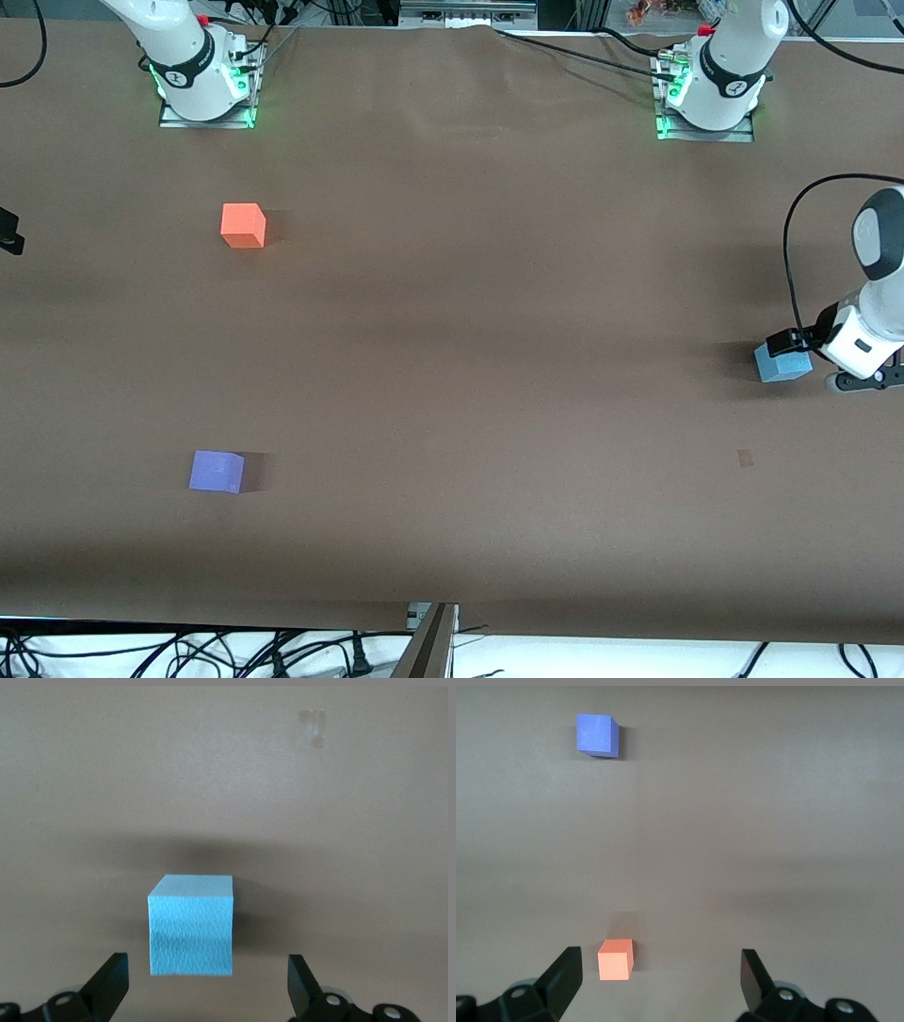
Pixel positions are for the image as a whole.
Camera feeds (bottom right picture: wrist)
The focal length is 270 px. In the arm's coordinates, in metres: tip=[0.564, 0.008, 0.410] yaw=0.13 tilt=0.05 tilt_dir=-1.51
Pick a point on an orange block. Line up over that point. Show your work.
Orange block: at (616, 960)
Going straight down, the gripper lands at: (675, 850)
Offset right in the image ≈ -0.122 m
Offset up in the image ≈ -0.218 m
Image right, in the arm's axes = (cos(yaw), sin(yaw)) = (cos(0.13), sin(0.13)) = (0.992, 0.130)
Image up, in the arm's axes = (-sin(yaw), cos(yaw)) = (-0.130, 0.992)
Move = offset right * image right + offset up * image up = -0.122 * (0.992, 0.130) + (-0.218) * (-0.130, 0.992) = (-0.093, -0.232) m
Goal = tip + move = (0.564, 0.008) + (-0.093, -0.232) = (0.471, -0.224) m
Length of the move = sqrt((-0.093)^2 + (-0.232)^2) = 0.250 m
Lined up before moving (within 0.02 m)? 0.250 >= 0.02, so no
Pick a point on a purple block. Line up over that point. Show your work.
Purple block: at (597, 735)
Going straight down, the gripper lands at: (675, 850)
Offset right in the image ≈ -0.131 m
Offset up in the image ≈ 0.214 m
Image right, in the arm's axes = (cos(yaw), sin(yaw)) = (cos(0.13), sin(0.13)) = (0.992, 0.130)
Image up, in the arm's axes = (-sin(yaw), cos(yaw)) = (-0.130, 0.992)
Move = offset right * image right + offset up * image up = -0.131 * (0.992, 0.130) + 0.214 * (-0.130, 0.992) = (-0.158, 0.195) m
Goal = tip + move = (0.564, 0.008) + (-0.158, 0.195) = (0.406, 0.203) m
Length of the move = sqrt((-0.158)^2 + 0.195^2) = 0.251 m
Lined up before moving (within 0.02 m)? 0.251 >= 0.02, so no
